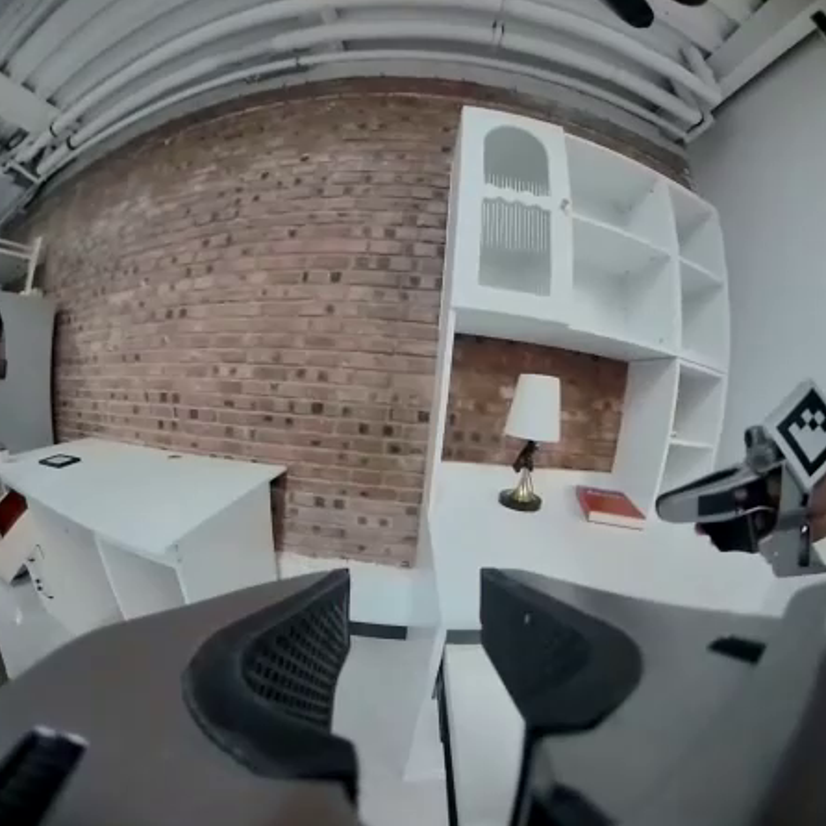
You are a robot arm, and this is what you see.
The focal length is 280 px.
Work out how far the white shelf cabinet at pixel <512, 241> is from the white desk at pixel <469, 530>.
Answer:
70.5cm
